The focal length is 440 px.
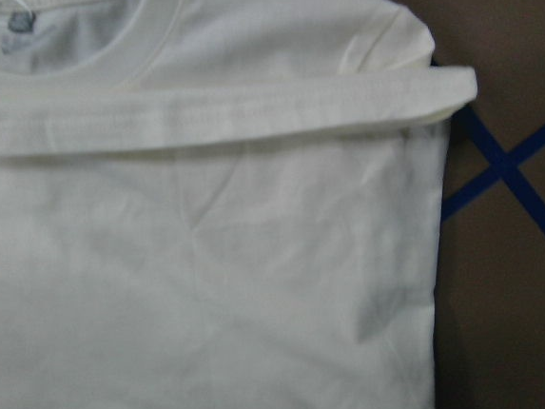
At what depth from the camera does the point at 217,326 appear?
0.284m

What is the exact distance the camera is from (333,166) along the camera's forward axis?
0.824 feet

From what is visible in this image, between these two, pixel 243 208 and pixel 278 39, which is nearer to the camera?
pixel 278 39

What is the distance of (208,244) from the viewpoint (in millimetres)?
271

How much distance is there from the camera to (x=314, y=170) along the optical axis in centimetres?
25.3

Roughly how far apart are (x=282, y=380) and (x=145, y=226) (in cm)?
13.1

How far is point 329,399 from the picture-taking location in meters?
0.280

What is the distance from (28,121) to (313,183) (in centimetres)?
17.7

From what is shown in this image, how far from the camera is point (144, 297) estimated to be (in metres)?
0.284

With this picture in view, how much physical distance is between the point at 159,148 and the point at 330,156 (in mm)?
99

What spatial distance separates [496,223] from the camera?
25.8cm

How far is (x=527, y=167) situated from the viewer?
248mm

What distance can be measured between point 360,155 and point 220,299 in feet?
0.407

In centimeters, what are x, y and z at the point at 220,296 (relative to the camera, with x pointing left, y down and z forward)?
(3.3, 5.8, 27.8)

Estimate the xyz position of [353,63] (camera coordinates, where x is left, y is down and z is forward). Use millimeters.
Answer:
(-44, -77, 240)

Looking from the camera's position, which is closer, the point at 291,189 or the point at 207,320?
the point at 291,189

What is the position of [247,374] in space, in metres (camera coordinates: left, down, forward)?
(0.016, 0.110, 0.284)

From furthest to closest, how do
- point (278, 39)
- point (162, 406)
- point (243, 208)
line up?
1. point (162, 406)
2. point (243, 208)
3. point (278, 39)

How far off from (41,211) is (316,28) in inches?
7.93

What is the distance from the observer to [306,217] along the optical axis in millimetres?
260

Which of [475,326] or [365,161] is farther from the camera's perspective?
[475,326]

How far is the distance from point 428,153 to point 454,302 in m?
0.096

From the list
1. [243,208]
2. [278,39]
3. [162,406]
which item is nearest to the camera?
[278,39]
